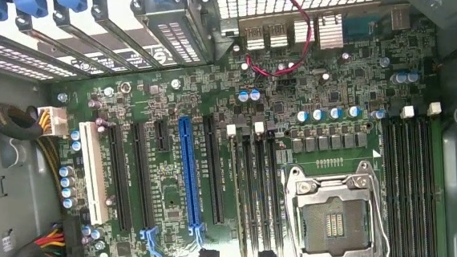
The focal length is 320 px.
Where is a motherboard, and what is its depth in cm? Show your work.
Position in the image: (310, 165)
Opposite edges: (66, 208), (441, 171)
Span in pixels = √((441 - 66)² + (208 - 171)²) = 377 px
Actual span ≈ 31.9 cm
Distance = focal length × actual span / span in pixels = 320 × 31.9 / 377 = 27.1 cm
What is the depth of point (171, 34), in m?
0.18
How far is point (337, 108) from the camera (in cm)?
25.0
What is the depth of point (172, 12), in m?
0.15
